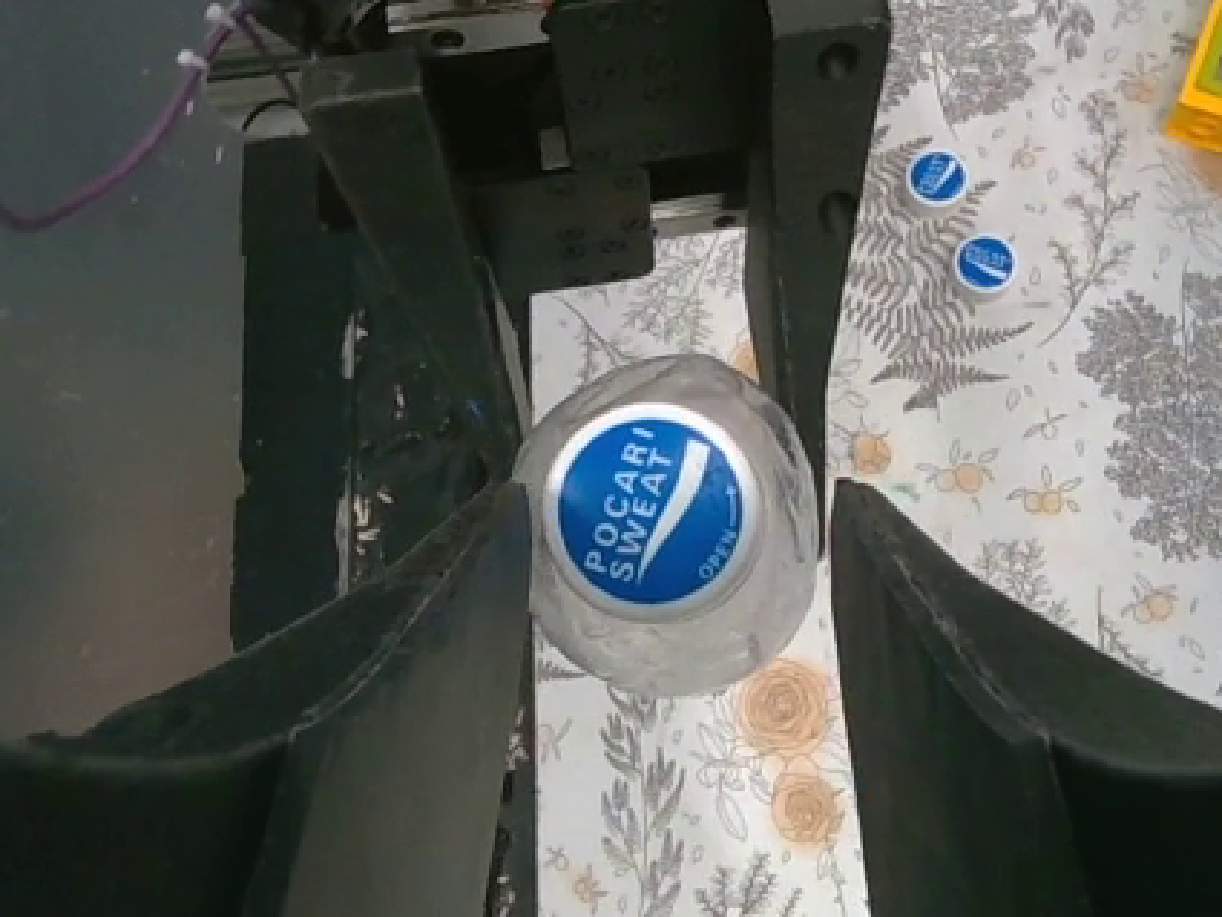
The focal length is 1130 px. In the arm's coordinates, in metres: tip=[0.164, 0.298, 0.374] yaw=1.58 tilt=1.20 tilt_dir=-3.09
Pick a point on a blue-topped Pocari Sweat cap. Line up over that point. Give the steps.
Blue-topped Pocari Sweat cap: pixel (651, 504)
Where the gripper would land: (680, 505)
Gap right in the picture ~ -0.004 m
Gap up in the picture ~ 0.000 m
Picture right, in the arm's axes = (cos(yaw), sin(yaw)) = (cos(1.58), sin(1.58)) = (-0.009, 1.000)
Picture up, in the arm's axes = (-sin(yaw), cos(yaw)) = (-1.000, -0.009)
Move = gap right * picture right + gap up * picture up = -0.004 * (-0.009, 1.000) + 0.000 * (-1.000, -0.009) = (0.000, -0.004) m
Goal = tip + move = (0.164, 0.298) + (0.000, -0.004) = (0.164, 0.294) m
Length of the move = sqrt(0.000**2 + (-0.004)**2) = 0.004 m
Lined up already (within 0.02 m)? 0.004 < 0.02, so yes
